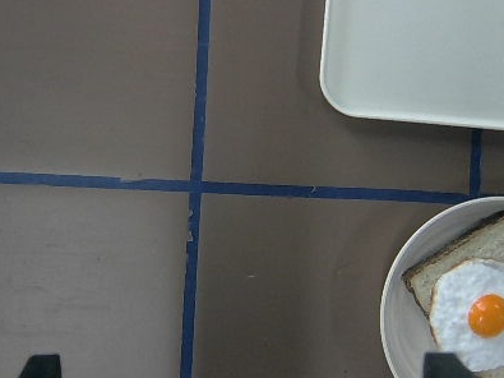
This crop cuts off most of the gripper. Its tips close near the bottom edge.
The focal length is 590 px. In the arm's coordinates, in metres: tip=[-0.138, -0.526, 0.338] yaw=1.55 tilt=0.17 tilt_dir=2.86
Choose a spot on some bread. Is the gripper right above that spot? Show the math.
Bread: pixel (498, 238)
Spot straight below the gripper: (192, 246)
Error right in the image ≈ 0.251 m
Error up in the image ≈ 0.002 m
Image right, in the arm's axes = (cos(yaw), sin(yaw)) = (cos(1.55), sin(1.55)) = (0.021, 1.000)
Image up, in the arm's axes = (-sin(yaw), cos(yaw)) = (-1.000, 0.021)
Move = error right * image right + error up * image up = 0.251 * (0.021, 1.000) + 0.002 * (-1.000, 0.021) = (0.003, 0.251) m
New position = tip + move = (-0.138, -0.526) + (0.003, 0.251) = (-0.135, -0.275) m
Length of the move = sqrt(0.003^2 + 0.251^2) = 0.251 m
Lined up (within 0.02 m)? 0.251 >= 0.02, so no
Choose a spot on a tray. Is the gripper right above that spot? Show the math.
Tray: pixel (461, 19)
Spot straight below the gripper: (192, 246)
Error right in the image ≈ 0.234 m
Error up in the image ≈ 0.188 m
Image right, in the arm's axes = (cos(yaw), sin(yaw)) = (cos(1.55), sin(1.55)) = (0.021, 1.000)
Image up, in the arm's axes = (-sin(yaw), cos(yaw)) = (-1.000, 0.021)
Move = error right * image right + error up * image up = 0.234 * (0.021, 1.000) + 0.188 * (-1.000, 0.021) = (-0.183, 0.238) m
New position = tip + move = (-0.138, -0.526) + (-0.183, 0.238) = (-0.321, -0.288) m
Length of the move = sqrt((-0.183)^2 + 0.238^2) = 0.300 m
Lined up (within 0.02 m)? 0.300 >= 0.02, so no
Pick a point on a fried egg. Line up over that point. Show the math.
Fried egg: pixel (484, 317)
Spot straight below the gripper: (192, 246)
Error right in the image ≈ 0.230 m
Error up in the image ≈ -0.059 m
Image right, in the arm's axes = (cos(yaw), sin(yaw)) = (cos(1.55), sin(1.55)) = (0.021, 1.000)
Image up, in the arm's axes = (-sin(yaw), cos(yaw)) = (-1.000, 0.021)
Move = error right * image right + error up * image up = 0.230 * (0.021, 1.000) + (-0.059) * (-1.000, 0.021) = (0.064, 0.229) m
New position = tip + move = (-0.138, -0.526) + (0.064, 0.229) = (-0.074, -0.297) m
Length of the move = sqrt(0.064^2 + 0.229^2) = 0.238 m
Lined up to begin with (within 0.02 m)? 0.238 >= 0.02, so no
